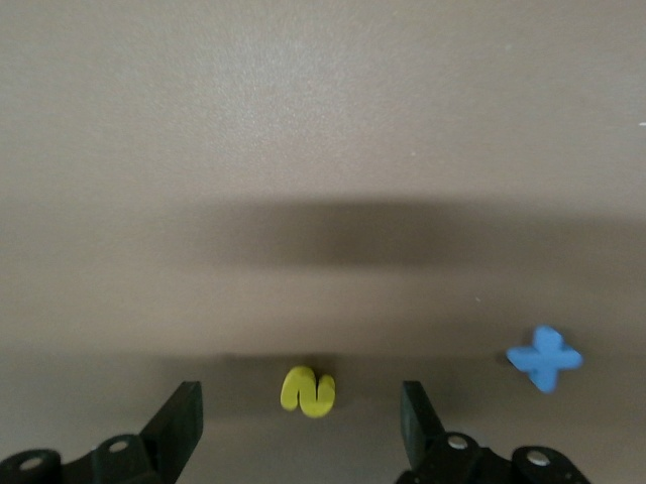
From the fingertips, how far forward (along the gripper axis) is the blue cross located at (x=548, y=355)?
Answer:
Something like 1.1 cm.
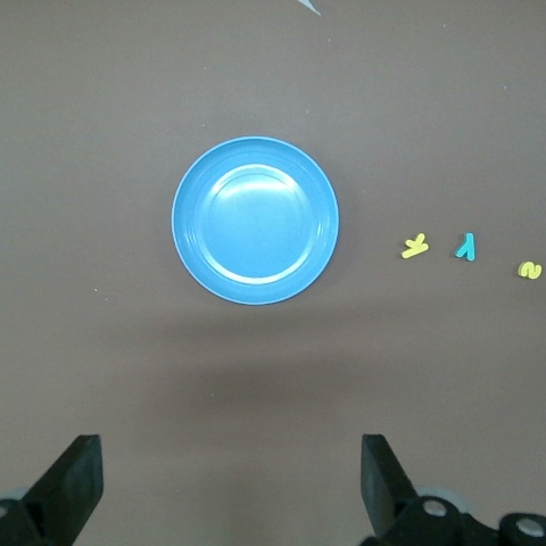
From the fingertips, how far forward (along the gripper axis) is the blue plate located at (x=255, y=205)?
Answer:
Something like 38.3 cm.
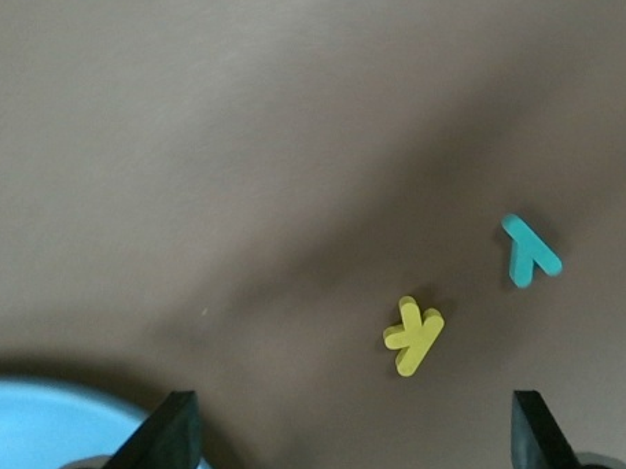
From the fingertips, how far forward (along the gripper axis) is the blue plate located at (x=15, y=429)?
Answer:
Something like 5.9 cm.
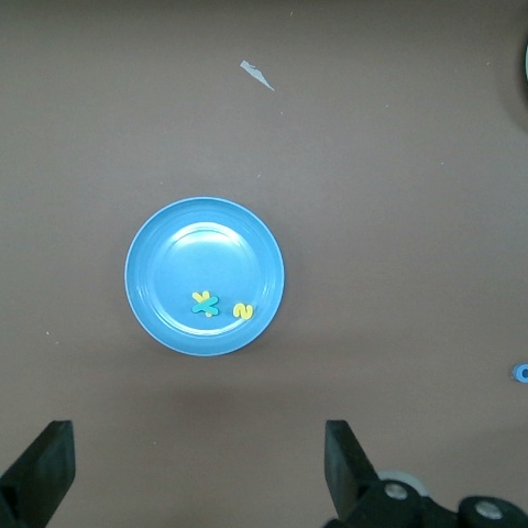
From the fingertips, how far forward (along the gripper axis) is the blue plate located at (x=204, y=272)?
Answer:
Something like 38.4 cm.
